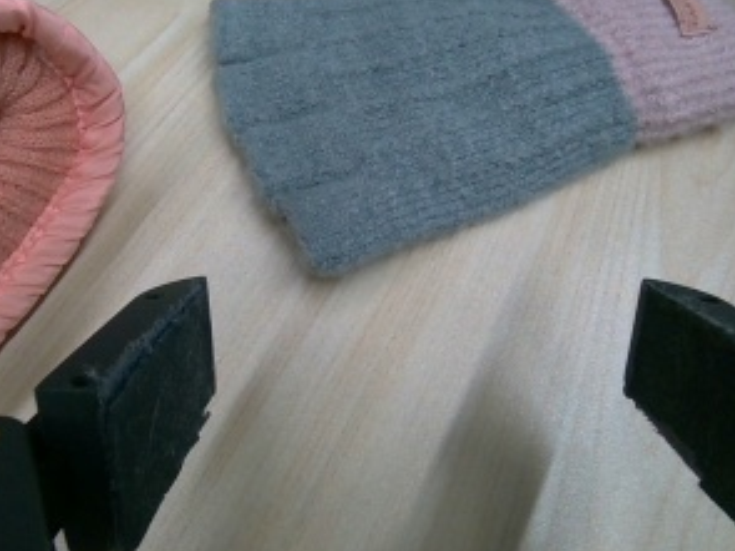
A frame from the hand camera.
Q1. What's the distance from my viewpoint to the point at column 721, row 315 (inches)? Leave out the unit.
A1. 3.0

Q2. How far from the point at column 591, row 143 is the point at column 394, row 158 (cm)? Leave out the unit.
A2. 5.5

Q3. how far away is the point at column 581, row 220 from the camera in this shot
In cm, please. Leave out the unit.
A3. 14.5

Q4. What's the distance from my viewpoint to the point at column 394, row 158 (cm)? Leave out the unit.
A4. 13.5

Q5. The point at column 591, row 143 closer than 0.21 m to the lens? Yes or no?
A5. Yes.

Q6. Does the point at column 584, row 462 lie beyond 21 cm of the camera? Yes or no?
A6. No.

